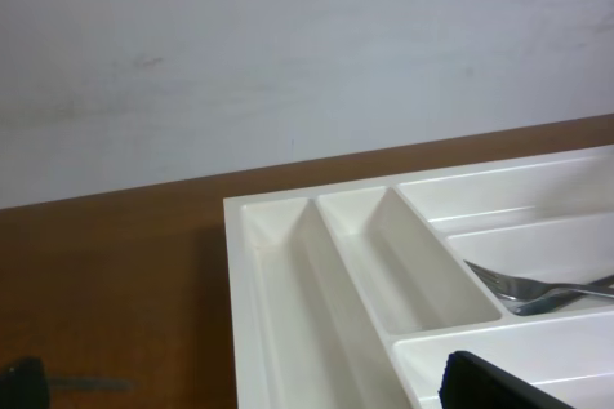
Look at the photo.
In the left-right direction, the fork at column 520, row 289 is displaced from the claw by 0.222 metres to the right.
Projected onto the approach axis, the distance from the fingertips to the fork at column 520, row 289 comes to 0.212 metres.
